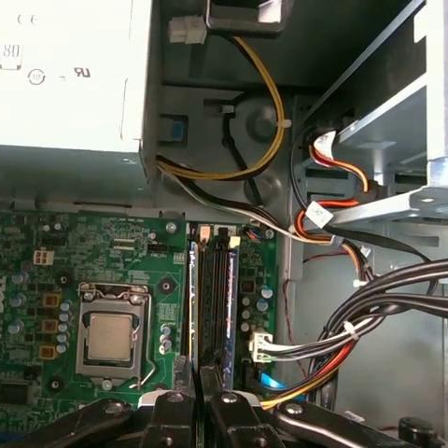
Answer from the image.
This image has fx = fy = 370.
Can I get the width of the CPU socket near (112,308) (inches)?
I'd estimate 1.8 inches.
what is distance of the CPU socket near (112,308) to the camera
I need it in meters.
Estimated at 0.265 meters.
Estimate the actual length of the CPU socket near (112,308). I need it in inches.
I'd put the CPU socket near (112,308) at 2.7 inches.
